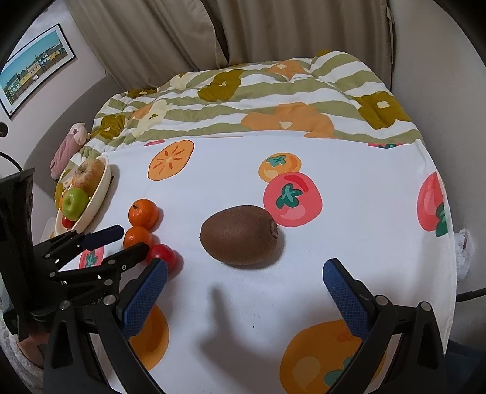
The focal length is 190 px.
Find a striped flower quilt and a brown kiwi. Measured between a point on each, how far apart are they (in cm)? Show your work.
Striped flower quilt: at (258, 100), depth ≈ 60.1 cm
Brown kiwi: at (240, 235), depth ≈ 13.7 cm
Offset across the image ≈ 41.5 cm
Depth offset = 60.1 − 13.7 = 46.4 cm
Distance = √(offset across the image² + depth offset²) = √(41.5² + 46.4²) = 62.3 cm
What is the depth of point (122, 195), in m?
0.26
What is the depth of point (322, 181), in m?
0.18
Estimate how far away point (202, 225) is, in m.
0.16
